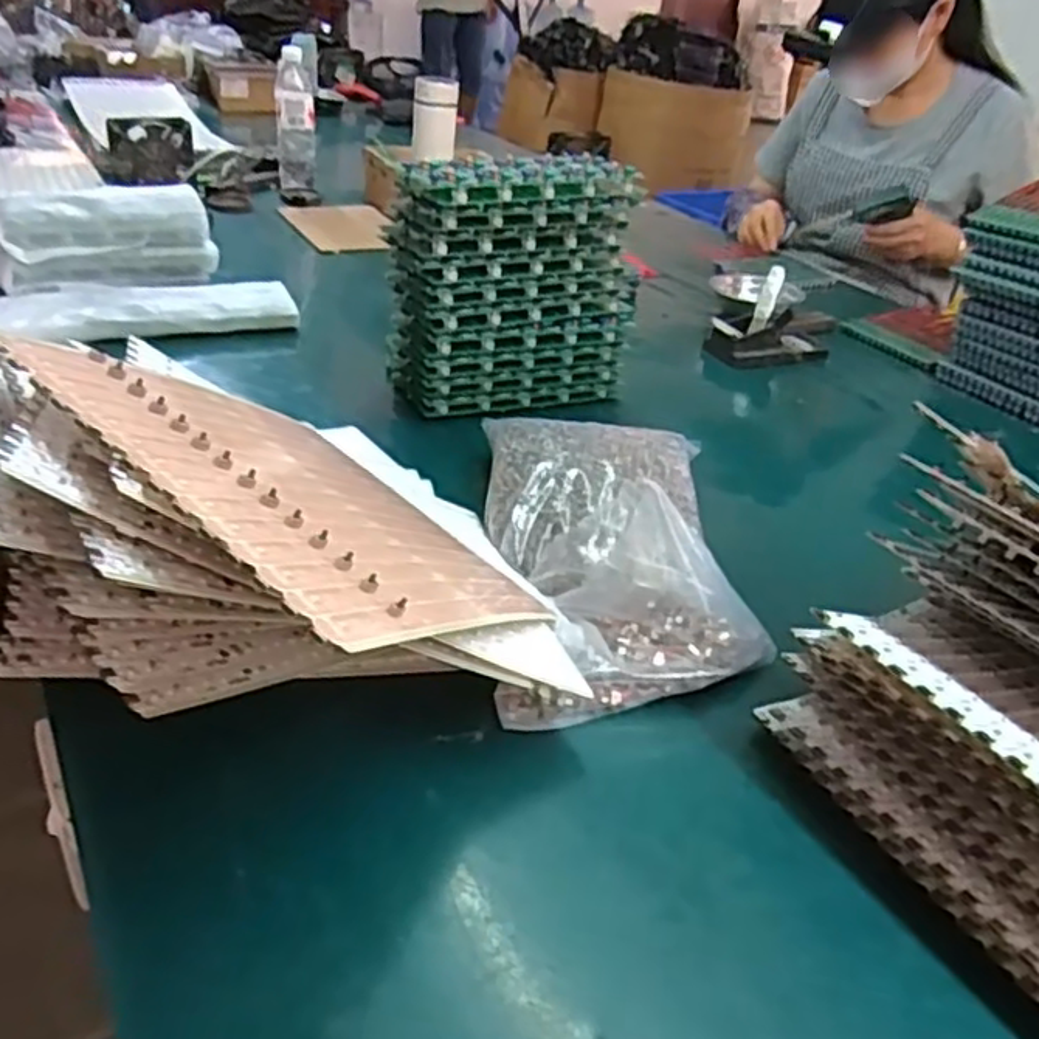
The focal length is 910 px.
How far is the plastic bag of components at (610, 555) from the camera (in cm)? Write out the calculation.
Edge pixels: (549, 419), (549, 731)
True span ≈ 23.5 cm
Span in pixels = 731 − 419 = 312 px
Distance = focal length × true span / span in pixels = 910 × 23.5 / 312 = 68.5 cm
